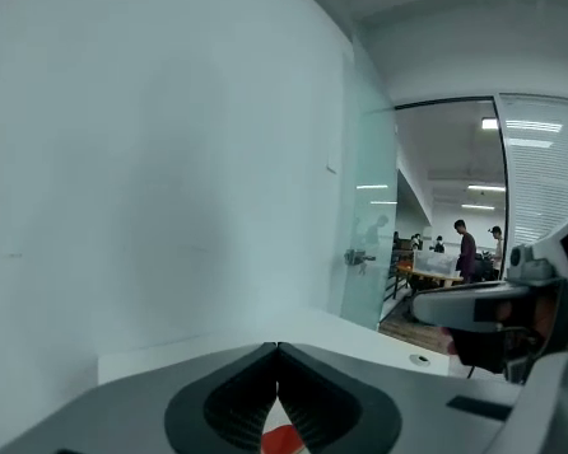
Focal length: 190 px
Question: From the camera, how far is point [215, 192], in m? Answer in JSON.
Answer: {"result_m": 0.489}

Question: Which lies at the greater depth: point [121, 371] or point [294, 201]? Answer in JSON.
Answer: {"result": "point [294, 201]"}

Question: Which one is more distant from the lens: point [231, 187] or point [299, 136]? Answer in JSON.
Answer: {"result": "point [299, 136]"}

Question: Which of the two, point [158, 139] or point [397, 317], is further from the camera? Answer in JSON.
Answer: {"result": "point [397, 317]"}

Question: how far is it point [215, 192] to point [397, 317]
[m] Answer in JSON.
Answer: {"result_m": 2.617}

